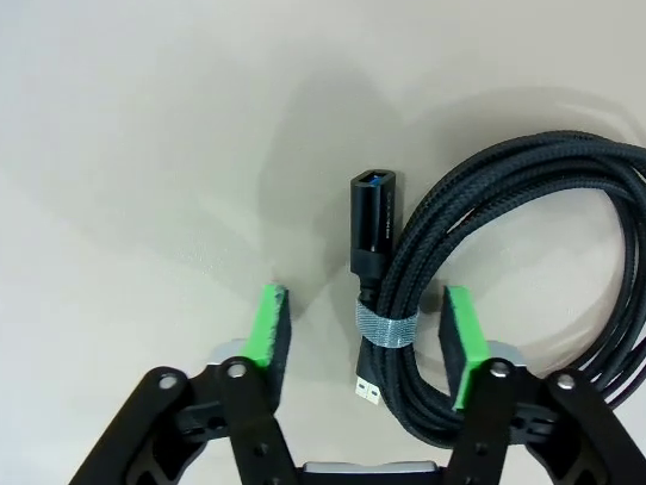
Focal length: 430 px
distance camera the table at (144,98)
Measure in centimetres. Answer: 12.7
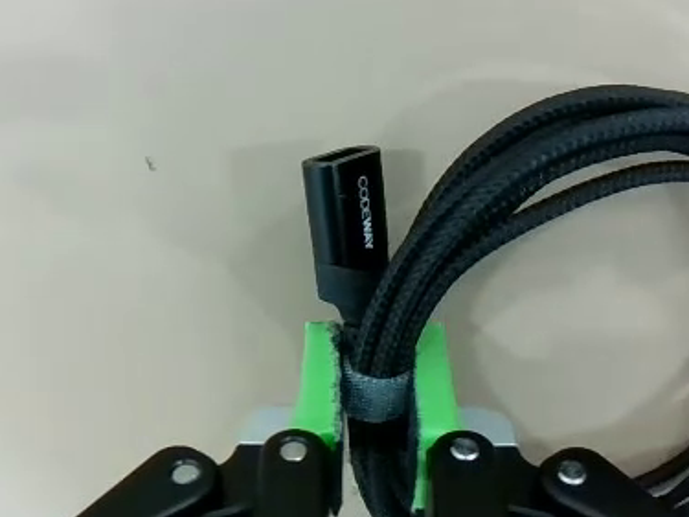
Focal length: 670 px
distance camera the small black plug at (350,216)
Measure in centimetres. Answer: 13.2
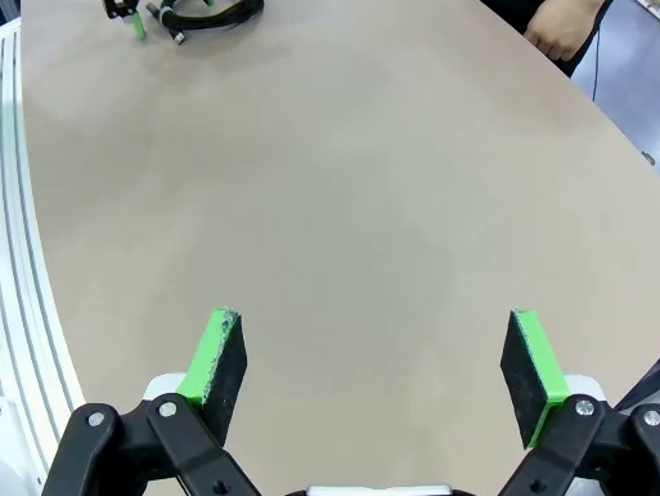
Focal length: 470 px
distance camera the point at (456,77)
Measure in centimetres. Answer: 47.7
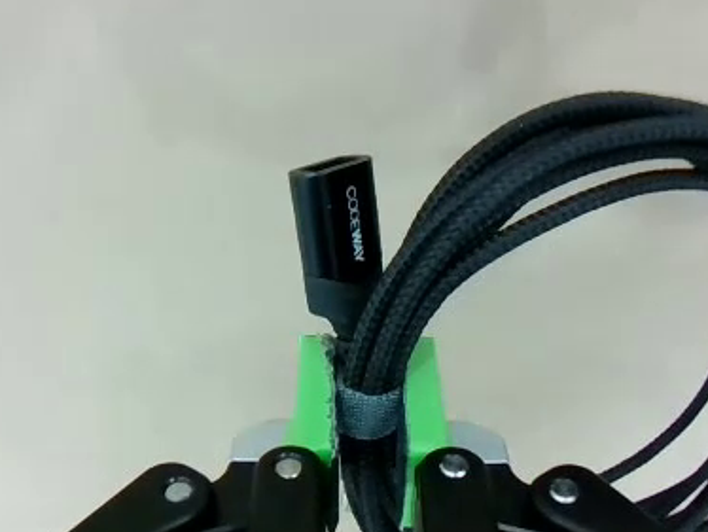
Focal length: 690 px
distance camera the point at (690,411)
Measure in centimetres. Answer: 26.0
